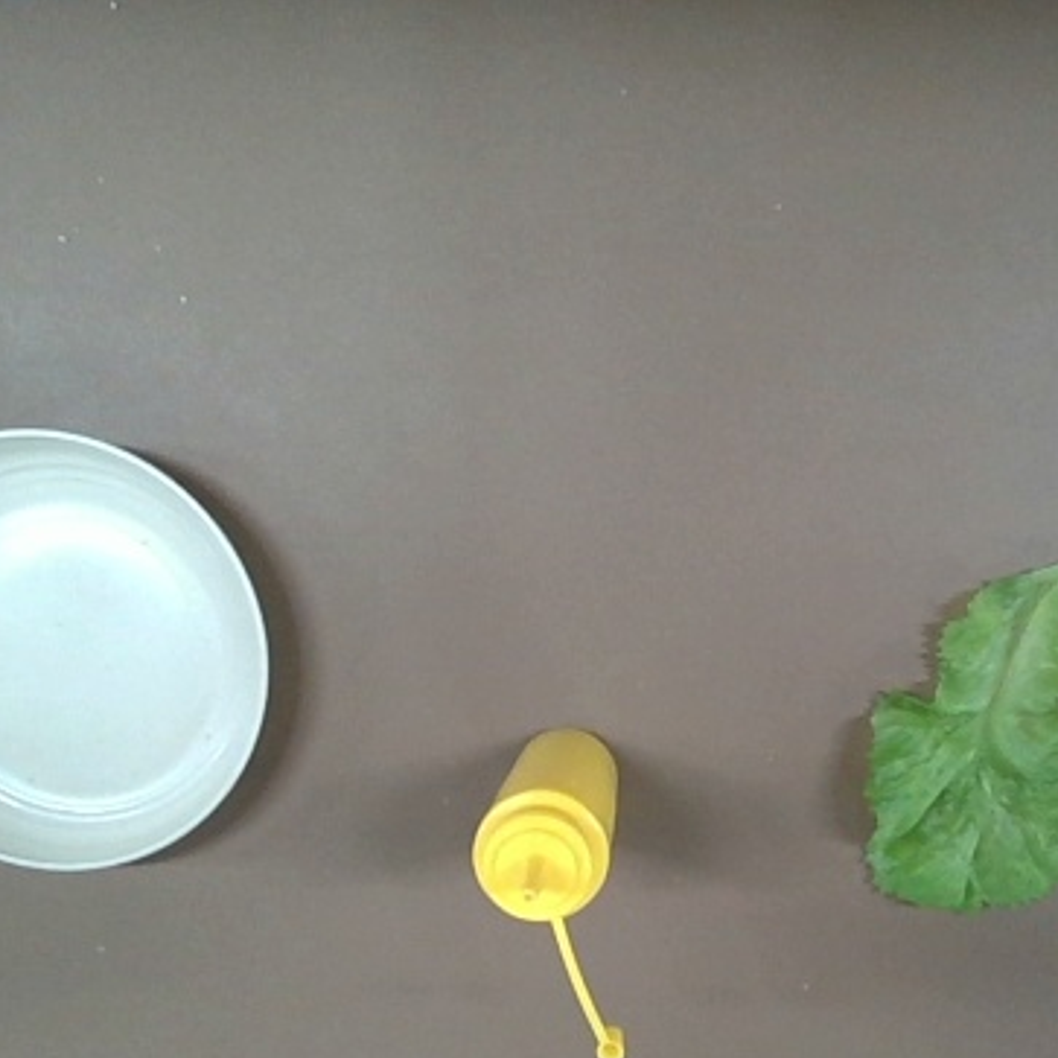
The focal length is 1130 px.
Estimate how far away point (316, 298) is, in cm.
50.0
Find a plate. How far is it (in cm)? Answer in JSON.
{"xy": [48, 660], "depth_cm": 52.3}
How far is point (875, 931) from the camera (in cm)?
54.4
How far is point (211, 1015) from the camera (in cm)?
55.5
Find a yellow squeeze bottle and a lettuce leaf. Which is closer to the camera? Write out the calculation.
Yellow squeeze bottle: pixel (540, 843), depth ~ 38.2 cm
Lettuce leaf: pixel (986, 785), depth ~ 52.0 cm
Depths: 38.2 < 52.0
Answer: yellow squeeze bottle
